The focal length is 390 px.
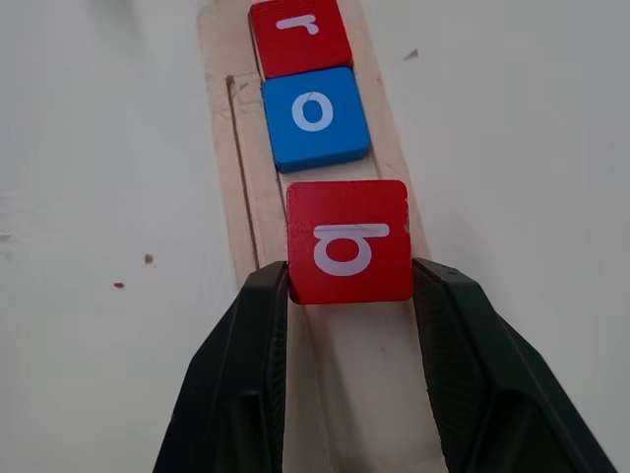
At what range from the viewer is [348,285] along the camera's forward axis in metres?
0.095

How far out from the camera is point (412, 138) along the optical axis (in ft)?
0.460

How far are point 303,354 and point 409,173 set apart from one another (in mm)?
71

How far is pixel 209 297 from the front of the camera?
0.131 meters

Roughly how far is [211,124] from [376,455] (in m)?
0.120

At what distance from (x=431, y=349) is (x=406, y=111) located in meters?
0.092

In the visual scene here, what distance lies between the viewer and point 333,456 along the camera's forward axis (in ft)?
0.354

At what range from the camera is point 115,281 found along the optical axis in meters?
0.136

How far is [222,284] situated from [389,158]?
0.072 metres

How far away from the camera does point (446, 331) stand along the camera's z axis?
0.074m

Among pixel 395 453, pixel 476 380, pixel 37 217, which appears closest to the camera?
pixel 476 380

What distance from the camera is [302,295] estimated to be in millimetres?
96

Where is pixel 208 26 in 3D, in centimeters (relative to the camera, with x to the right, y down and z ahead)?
(-3.9, -8.0, 14.8)

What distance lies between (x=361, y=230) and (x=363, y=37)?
90mm

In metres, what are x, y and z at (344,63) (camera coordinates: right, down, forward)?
(0.012, -0.058, 0.130)

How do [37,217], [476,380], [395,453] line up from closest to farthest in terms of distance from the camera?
[476,380] < [395,453] < [37,217]

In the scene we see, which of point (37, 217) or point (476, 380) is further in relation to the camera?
point (37, 217)

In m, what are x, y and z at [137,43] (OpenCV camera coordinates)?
(-0.070, -0.078, 0.156)

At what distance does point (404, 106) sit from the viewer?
143mm

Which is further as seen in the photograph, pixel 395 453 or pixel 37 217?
pixel 37 217

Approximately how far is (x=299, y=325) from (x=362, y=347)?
2.0 cm

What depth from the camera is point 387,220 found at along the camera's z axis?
0.098 meters

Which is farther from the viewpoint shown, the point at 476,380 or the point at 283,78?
the point at 283,78
